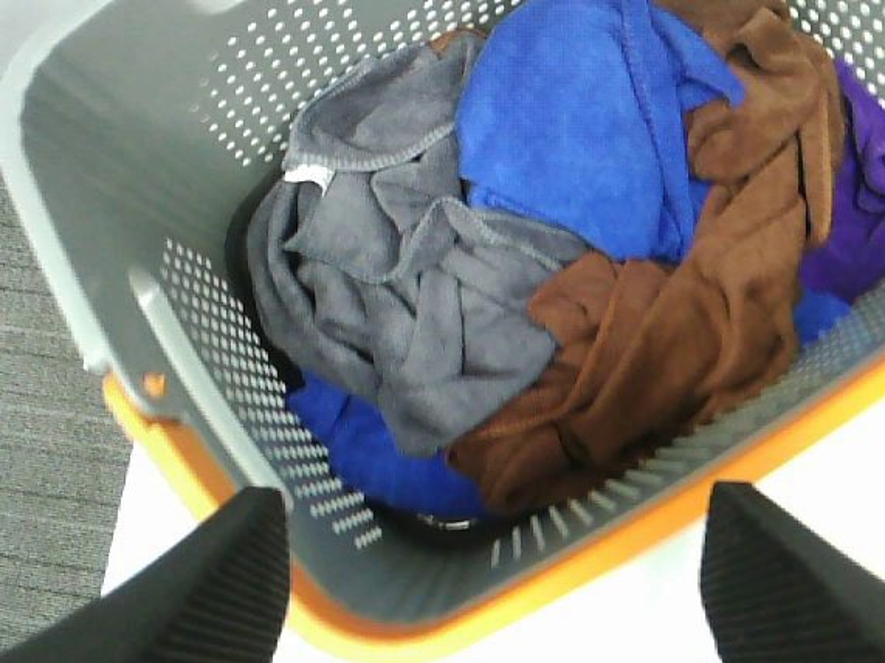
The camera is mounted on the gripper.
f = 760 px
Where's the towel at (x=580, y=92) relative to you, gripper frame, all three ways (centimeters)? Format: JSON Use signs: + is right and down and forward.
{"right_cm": 4.9, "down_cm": -5.1, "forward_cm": 30.4}
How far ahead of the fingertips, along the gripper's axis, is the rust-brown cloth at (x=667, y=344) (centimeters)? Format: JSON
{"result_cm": 23.7}
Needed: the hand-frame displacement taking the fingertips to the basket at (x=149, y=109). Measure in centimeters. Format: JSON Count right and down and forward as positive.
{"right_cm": -14.0, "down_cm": -4.8, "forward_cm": 23.5}
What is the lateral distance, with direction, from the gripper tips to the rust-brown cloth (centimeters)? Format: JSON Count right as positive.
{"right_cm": 8.7}
